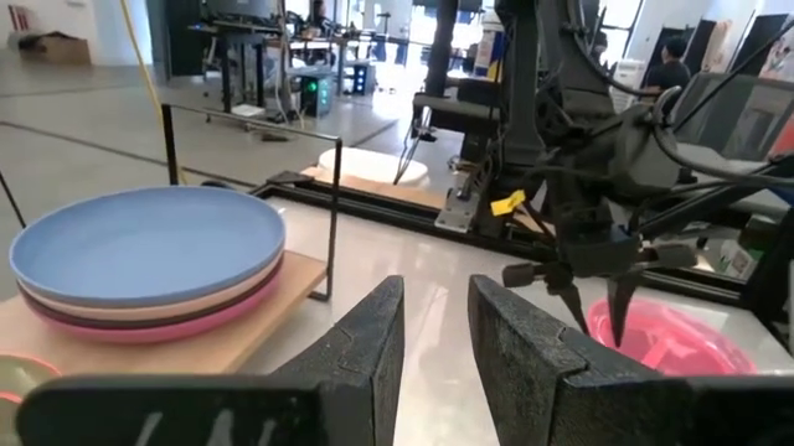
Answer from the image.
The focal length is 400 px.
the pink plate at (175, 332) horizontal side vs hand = left
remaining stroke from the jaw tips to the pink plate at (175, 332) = 14.8 centimetres
